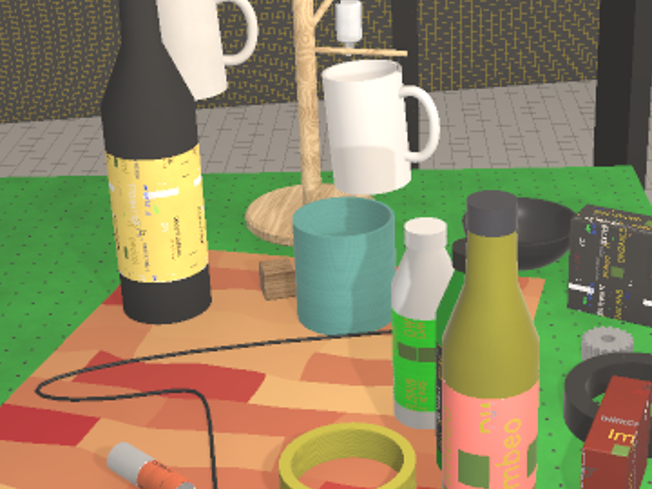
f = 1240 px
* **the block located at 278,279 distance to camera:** 110.9 centimeters
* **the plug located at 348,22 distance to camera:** 131.4 centimeters
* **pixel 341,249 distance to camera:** 101.7 centimeters
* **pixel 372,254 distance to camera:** 102.6 centimeters
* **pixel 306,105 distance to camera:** 121.1 centimeters
